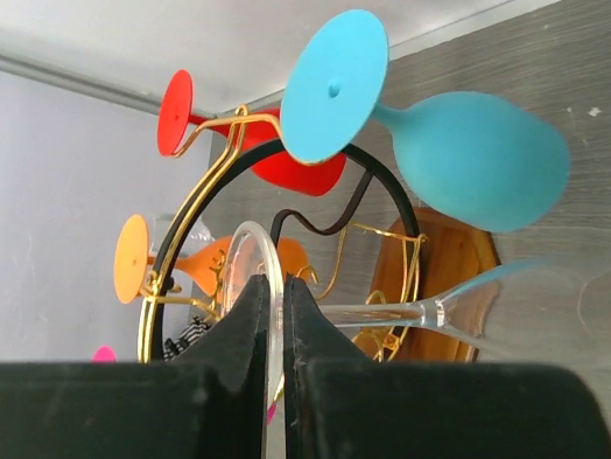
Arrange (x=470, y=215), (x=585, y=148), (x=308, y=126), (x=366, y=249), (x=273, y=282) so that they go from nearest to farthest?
1. (x=273, y=282)
2. (x=308, y=126)
3. (x=470, y=215)
4. (x=585, y=148)
5. (x=366, y=249)

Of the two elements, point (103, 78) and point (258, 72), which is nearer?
point (258, 72)

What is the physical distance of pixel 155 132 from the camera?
3.029 feet

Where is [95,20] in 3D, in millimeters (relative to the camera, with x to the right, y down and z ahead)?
(-283, -280, 597)

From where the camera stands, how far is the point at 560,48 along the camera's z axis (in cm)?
40.1

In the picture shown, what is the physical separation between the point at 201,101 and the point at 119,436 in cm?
91.2

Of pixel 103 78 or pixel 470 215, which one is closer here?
pixel 470 215

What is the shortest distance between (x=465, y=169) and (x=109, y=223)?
77.5cm

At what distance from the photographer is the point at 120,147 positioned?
0.882m

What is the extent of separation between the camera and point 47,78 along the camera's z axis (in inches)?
30.70

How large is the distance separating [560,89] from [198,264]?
35.0 centimetres

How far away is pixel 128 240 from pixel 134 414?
387mm

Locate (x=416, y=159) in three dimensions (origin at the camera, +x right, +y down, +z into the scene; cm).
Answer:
(6.3, -4.0, 26.4)

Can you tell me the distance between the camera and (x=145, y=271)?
35.6 cm

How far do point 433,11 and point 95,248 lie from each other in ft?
2.318

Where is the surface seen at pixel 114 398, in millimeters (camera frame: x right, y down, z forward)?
(-14, 12, 32)

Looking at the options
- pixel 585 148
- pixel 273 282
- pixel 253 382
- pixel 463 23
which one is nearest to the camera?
pixel 253 382

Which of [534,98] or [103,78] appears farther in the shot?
[103,78]

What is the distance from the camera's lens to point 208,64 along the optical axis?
0.704 m

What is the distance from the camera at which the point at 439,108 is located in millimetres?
260

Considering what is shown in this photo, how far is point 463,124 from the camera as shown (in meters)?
0.255

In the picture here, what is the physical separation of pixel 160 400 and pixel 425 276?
17.84 inches

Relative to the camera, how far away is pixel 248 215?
777mm
